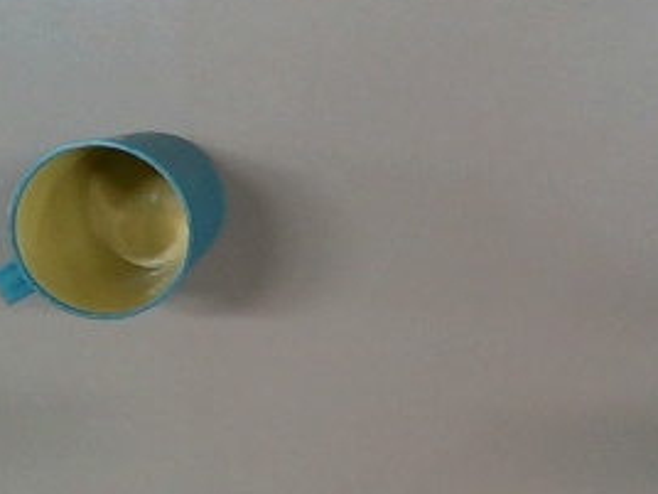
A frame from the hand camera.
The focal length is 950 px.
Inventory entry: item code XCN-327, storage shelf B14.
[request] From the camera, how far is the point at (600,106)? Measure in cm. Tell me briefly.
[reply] Close to 49.8 centimeters.
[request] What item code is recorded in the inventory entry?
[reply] The recorded item code is XCN-327.
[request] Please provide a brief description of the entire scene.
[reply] A mug with a blue exterior and a yellow interior is located on the left side of a plain greyish surface. The mug appears to be empty, and it casts a soft shadow to its right. The remainder of the surface is bare.
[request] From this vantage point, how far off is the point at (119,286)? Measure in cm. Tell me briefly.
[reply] 49.4 centimeters.
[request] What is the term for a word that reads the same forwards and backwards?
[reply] Such a word is called a palindrome.
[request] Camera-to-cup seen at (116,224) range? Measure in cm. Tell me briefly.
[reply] Looks like 52.3 centimeters.
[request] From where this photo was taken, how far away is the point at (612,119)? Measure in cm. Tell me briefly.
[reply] Looks like 49.8 centimeters.
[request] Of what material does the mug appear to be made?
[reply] The mug appears to be made of glazed ceramic.
